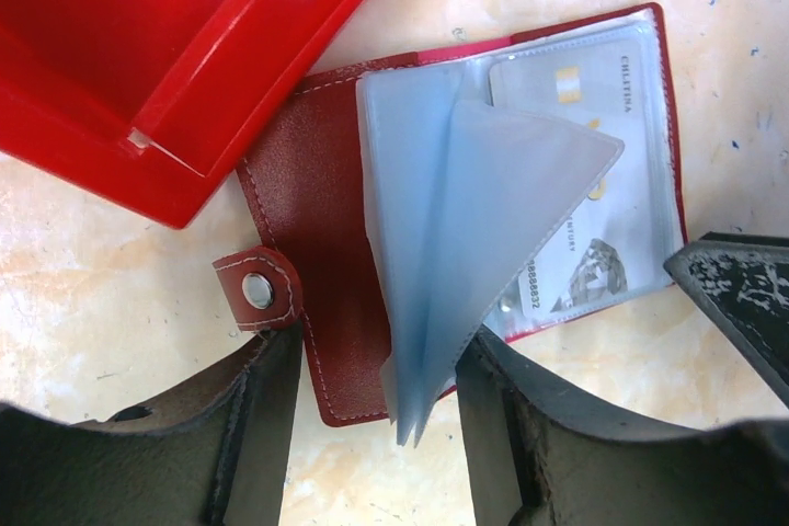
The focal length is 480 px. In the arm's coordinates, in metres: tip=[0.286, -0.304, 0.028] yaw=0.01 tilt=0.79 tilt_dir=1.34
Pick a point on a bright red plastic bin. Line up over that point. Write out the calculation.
Bright red plastic bin: at (69, 99)
Spot straight below the gripper: (376, 324)
Offset right in the image ≈ -0.071 m
Offset up in the image ≈ 0.058 m
Image right, in the arm's axes = (cos(yaw), sin(yaw)) = (cos(0.01), sin(0.01)) = (1.000, 0.010)
Image up, in the arm's axes = (-sin(yaw), cos(yaw)) = (-0.010, 1.000)
Move = offset right * image right + offset up * image up = -0.071 * (1.000, 0.010) + 0.058 * (-0.010, 1.000) = (-0.072, 0.057) m
Goal = tip + move = (0.286, -0.304) + (-0.072, 0.057) = (0.214, -0.247) m
Length of the move = sqrt((-0.072)^2 + 0.057^2) = 0.092 m
Already lined up (within 0.02 m)? 0.092 >= 0.02, so no
